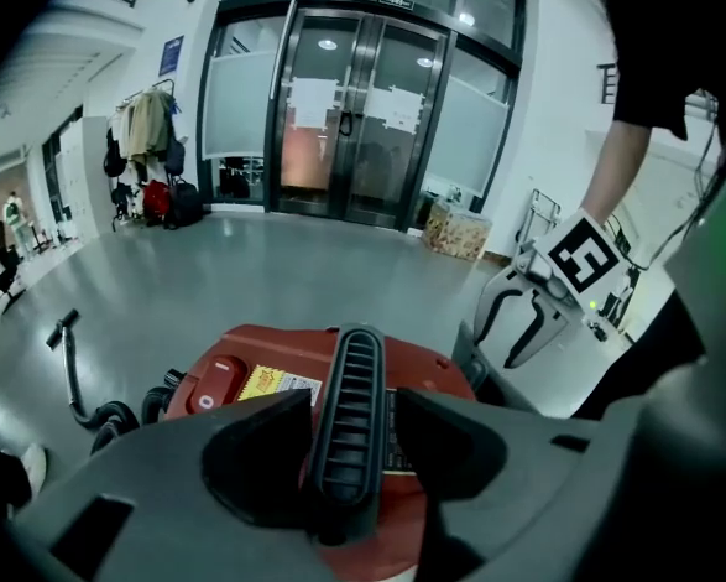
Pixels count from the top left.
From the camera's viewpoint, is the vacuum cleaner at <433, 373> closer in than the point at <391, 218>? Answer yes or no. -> yes
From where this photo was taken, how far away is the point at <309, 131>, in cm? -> 158.7 cm
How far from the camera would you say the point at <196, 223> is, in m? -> 1.486 m
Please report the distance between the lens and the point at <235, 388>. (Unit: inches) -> 4.3 in
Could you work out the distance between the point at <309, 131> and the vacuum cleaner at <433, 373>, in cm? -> 235.6 cm
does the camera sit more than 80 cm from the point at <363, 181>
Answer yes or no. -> yes
